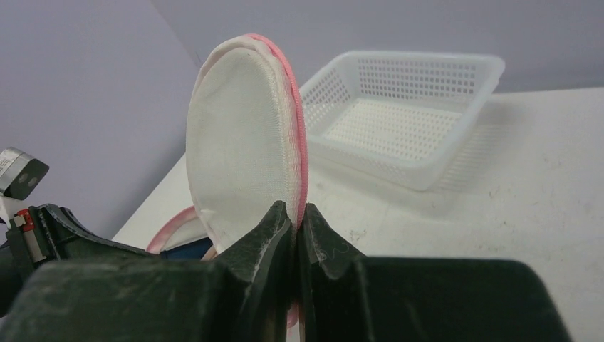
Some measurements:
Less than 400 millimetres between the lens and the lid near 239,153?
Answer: yes
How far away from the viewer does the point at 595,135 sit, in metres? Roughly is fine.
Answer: 0.44 metres
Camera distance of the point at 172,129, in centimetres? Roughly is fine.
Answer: 90 centimetres
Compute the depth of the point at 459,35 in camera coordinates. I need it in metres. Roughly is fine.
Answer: 0.55 metres
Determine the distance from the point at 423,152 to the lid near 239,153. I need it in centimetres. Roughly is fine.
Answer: 44 centimetres
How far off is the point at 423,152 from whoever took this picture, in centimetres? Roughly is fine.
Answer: 54 centimetres
